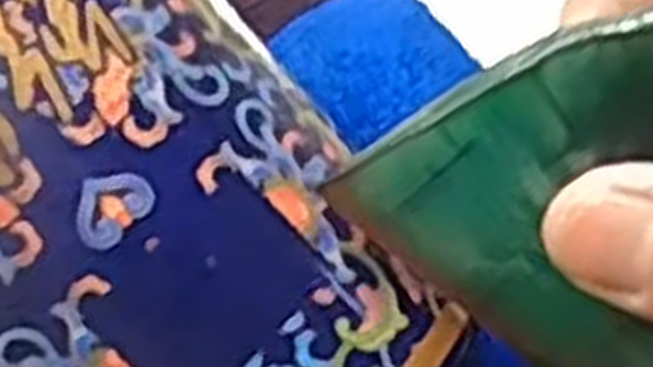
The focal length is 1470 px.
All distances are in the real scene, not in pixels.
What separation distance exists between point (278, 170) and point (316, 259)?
14mm

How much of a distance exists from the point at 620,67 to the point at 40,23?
8.0cm

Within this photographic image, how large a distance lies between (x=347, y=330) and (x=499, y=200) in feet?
0.094

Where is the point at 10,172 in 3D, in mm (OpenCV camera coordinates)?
(-42, -1, 199)

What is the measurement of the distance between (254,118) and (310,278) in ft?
0.082

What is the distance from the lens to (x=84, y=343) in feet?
0.661

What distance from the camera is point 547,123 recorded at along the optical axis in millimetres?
205

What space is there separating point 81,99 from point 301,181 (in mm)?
34

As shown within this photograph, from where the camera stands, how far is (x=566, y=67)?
203mm

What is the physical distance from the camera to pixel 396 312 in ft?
0.703

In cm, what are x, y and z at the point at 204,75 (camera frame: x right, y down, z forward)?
(-1.7, -1.5, 21.4)

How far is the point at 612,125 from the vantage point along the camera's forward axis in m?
0.206

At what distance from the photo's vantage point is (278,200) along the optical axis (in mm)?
212

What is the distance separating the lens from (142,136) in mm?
204

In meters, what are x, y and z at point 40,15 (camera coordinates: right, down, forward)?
(-0.039, -0.023, 0.203)

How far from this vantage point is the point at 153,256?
202mm

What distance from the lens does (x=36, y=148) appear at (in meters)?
0.200
